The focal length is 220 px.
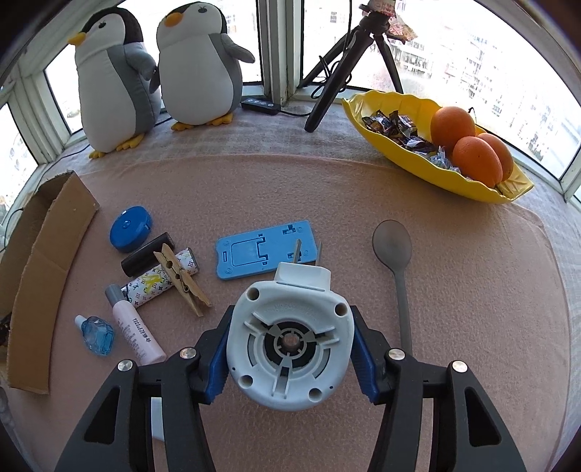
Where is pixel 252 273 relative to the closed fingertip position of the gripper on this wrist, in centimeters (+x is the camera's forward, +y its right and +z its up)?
(3.2, -3.0, 2.2)

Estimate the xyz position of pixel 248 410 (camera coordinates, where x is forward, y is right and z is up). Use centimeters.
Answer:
(11.7, -2.8, -10.2)

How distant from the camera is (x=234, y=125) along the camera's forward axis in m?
0.282

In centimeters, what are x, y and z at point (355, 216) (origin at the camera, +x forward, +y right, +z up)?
(19.2, 5.6, 3.2)

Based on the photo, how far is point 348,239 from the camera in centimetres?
18.0

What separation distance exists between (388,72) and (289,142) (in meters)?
0.211

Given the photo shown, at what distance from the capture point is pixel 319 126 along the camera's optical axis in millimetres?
277

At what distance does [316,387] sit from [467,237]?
8.48 inches

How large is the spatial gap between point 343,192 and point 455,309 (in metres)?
0.149

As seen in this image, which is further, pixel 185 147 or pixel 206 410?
pixel 185 147

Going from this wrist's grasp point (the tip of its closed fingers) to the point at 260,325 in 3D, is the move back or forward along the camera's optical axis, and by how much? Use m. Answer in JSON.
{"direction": "back", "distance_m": 0.042}

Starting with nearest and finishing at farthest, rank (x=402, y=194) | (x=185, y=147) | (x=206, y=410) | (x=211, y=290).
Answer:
1. (x=206, y=410)
2. (x=211, y=290)
3. (x=402, y=194)
4. (x=185, y=147)

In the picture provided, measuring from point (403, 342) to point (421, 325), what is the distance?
22 millimetres

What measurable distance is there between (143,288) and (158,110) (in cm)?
33.2

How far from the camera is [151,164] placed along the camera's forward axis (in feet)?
0.796

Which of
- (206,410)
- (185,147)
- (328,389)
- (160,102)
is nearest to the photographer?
(328,389)

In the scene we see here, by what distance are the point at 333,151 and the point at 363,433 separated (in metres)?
0.278

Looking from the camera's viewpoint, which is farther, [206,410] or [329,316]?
[206,410]

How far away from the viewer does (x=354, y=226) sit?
0.187m

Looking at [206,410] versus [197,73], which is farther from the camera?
[197,73]

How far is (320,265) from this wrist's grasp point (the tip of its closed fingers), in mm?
52

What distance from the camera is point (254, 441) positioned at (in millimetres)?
106

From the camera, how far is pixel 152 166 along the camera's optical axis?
0.240 m

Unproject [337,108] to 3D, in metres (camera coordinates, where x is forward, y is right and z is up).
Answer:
(0.312, 0.077, 0.239)

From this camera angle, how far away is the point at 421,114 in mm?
259

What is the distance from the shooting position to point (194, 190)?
21.2 centimetres

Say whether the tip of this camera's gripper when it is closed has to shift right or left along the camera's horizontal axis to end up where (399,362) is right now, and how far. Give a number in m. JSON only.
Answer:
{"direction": "right", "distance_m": 0.039}
